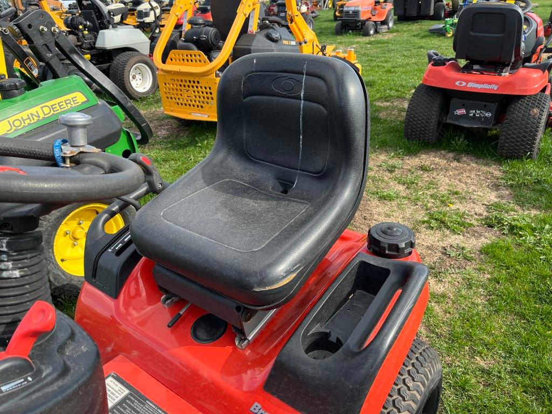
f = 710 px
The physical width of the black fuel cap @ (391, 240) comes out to 0.1 m.
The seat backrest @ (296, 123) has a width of 0.4 m.
